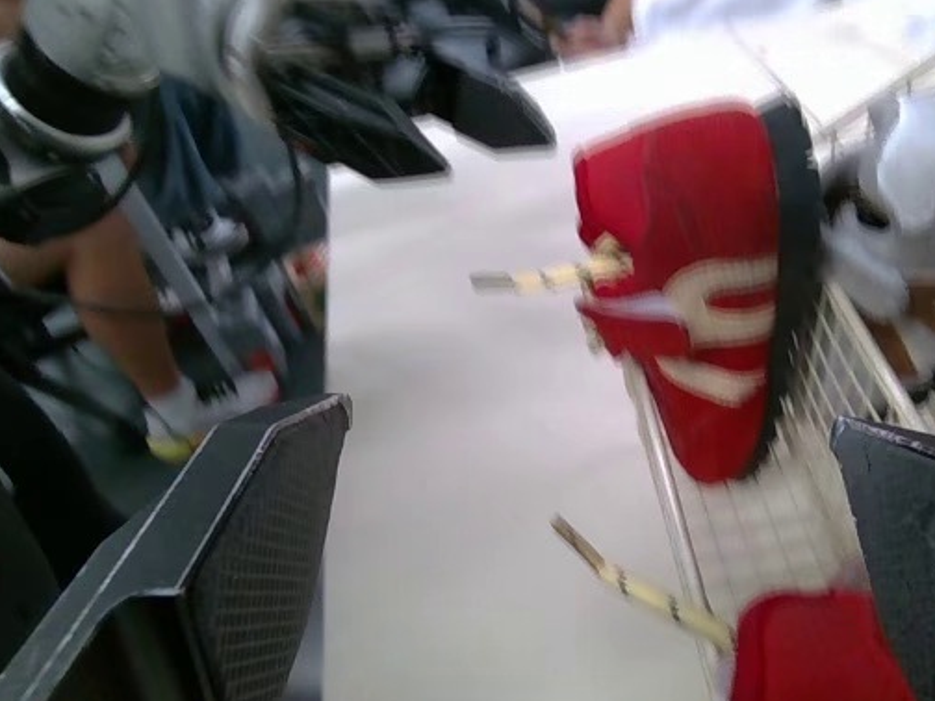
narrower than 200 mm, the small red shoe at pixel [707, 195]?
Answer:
yes
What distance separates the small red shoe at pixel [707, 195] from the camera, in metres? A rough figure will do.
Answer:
0.21 m
